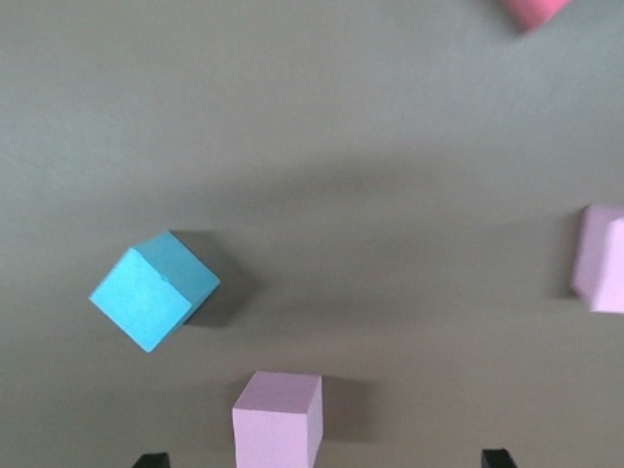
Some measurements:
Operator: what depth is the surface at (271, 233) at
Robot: About 42.5 cm
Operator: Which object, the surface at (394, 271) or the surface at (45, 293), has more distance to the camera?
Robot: The surface at (45, 293)
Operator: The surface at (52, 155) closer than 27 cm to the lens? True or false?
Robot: False
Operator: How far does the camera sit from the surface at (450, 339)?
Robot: About 41.1 cm
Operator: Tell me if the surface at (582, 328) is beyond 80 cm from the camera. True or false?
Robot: False
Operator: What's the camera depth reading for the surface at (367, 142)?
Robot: About 39.0 cm
